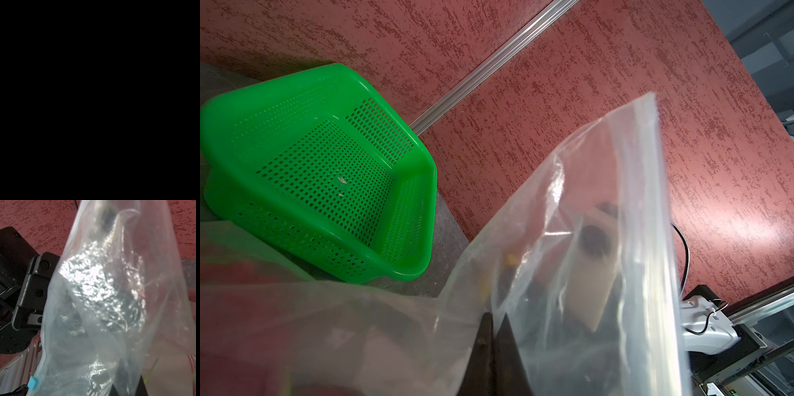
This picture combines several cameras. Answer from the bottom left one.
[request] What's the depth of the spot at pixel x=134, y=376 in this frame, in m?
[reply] 0.073 meters
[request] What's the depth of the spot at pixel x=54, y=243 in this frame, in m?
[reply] 0.575 meters
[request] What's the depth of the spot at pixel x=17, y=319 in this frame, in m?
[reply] 0.134 meters
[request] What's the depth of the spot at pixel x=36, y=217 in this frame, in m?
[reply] 0.532 meters
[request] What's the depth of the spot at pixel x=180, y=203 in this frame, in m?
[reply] 0.409 meters
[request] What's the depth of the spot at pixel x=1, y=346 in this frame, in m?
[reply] 0.216 meters
